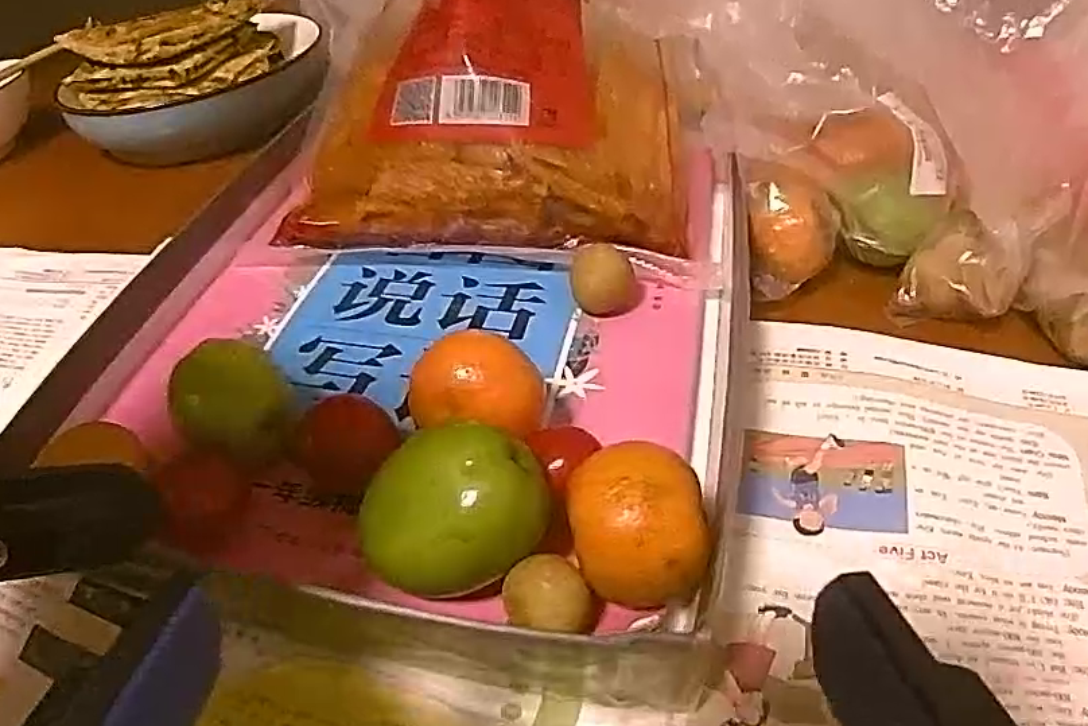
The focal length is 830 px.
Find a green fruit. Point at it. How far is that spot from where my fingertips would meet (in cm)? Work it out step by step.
Where the fingertips would meet: at (529, 583), depth ≈ 12.9 cm
Green fruit: at (454, 509), depth ≈ 19.5 cm
Ahead = object depth − fingertip depth = 19.5 − 12.9 = 6.6 cm
Right of the fingertips ≈ -1.7 cm
Down from the fingertips ≈ 0.0 cm
Straight-line distance = √(ahead² + right² + down²) = √(6.6² + (-1.7)² + 0.0²) = 6.8 cm
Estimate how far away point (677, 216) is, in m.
0.342
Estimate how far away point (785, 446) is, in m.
0.274
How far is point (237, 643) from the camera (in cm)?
21.7
